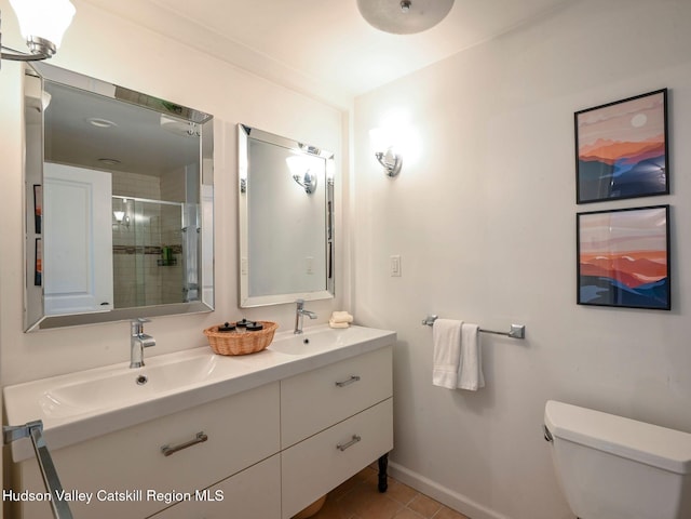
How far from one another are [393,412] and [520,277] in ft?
3.50

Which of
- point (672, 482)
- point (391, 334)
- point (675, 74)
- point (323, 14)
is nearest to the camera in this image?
point (672, 482)

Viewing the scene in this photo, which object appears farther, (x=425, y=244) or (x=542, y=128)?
(x=425, y=244)

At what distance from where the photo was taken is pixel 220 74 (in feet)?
5.81

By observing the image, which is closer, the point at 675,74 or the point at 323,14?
the point at 675,74

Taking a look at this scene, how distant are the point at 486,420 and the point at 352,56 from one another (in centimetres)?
192

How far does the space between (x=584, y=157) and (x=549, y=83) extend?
0.37 m

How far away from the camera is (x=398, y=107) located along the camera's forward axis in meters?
2.12

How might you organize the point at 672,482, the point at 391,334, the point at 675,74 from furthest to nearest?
the point at 391,334 → the point at 675,74 → the point at 672,482

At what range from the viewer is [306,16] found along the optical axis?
1.58 m

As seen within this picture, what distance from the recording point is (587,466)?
1236 mm

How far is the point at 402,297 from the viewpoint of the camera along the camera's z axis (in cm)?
211

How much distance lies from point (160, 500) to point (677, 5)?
2357mm

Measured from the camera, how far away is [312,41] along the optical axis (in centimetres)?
176

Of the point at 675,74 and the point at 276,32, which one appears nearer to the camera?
the point at 675,74

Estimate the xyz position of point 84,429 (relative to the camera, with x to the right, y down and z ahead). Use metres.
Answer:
(-0.68, 0.45, 0.97)

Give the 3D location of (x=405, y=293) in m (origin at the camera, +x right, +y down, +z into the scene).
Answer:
(0.34, 0.19, 2.10)

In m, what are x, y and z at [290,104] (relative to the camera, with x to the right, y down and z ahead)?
(-0.31, -0.88, 2.10)

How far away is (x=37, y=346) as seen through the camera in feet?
4.19

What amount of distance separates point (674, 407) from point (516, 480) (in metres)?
0.71

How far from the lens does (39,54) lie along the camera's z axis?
0.97 meters

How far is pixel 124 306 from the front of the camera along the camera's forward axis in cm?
147

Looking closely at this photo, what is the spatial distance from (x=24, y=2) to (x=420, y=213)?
1.69m
